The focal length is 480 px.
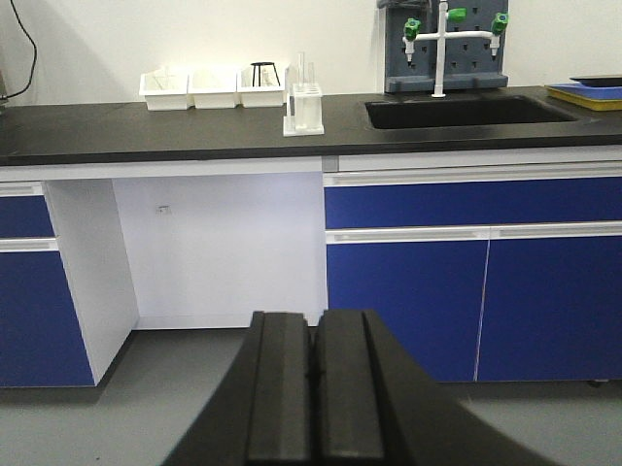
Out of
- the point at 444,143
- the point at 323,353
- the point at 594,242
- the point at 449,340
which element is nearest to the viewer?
the point at 323,353

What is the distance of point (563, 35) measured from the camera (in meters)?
1.668

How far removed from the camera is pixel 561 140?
1.043 m

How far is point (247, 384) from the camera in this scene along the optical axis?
86 millimetres

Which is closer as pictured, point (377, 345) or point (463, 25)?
point (377, 345)

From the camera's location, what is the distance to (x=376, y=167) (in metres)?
1.083

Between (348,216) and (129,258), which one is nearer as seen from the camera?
(348,216)

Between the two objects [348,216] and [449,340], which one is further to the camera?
[449,340]

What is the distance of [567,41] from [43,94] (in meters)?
1.879

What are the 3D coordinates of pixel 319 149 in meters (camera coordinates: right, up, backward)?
(0.019, 0.152, -1.063)

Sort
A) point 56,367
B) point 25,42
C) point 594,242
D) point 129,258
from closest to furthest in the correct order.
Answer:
point 594,242 < point 56,367 < point 129,258 < point 25,42

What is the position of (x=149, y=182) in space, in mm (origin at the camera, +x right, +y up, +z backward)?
(-500, 111, -1502)

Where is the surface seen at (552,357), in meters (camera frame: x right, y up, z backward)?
(0.622, -0.361, -1.252)

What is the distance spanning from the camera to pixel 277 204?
151.0 centimetres

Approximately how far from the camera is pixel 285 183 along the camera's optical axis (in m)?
1.486

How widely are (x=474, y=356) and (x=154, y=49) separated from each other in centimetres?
145.0

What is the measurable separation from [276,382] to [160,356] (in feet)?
5.313

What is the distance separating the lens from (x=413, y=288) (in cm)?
120.2

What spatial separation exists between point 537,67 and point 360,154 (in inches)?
40.23

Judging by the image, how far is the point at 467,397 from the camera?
1.341 meters

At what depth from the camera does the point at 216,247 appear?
157.4cm

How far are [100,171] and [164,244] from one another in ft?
1.659

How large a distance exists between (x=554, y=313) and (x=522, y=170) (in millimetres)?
387
